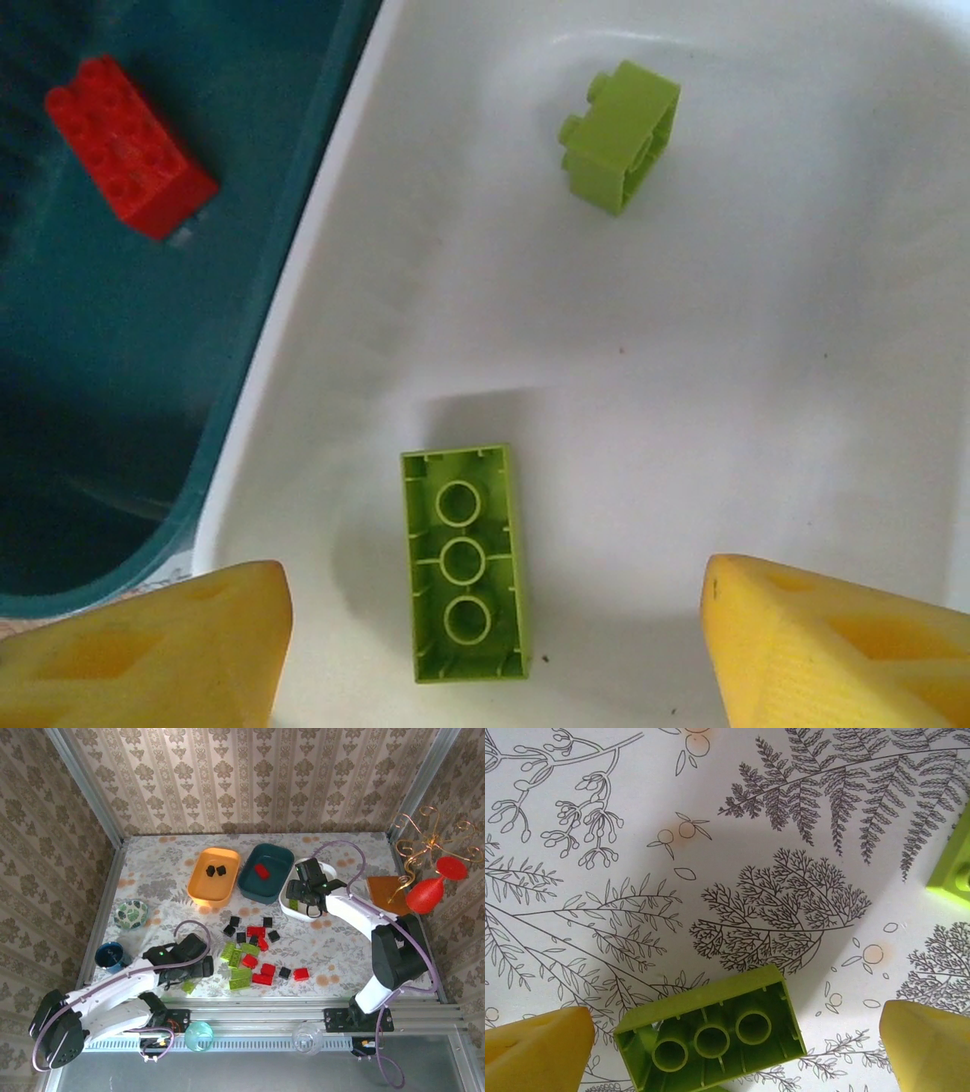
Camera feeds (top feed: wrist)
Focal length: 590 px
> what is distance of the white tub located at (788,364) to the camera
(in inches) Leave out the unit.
7.1
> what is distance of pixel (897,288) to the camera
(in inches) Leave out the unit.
6.8
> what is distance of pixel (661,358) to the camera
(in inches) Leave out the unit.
7.4
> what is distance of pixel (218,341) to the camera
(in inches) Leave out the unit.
8.5
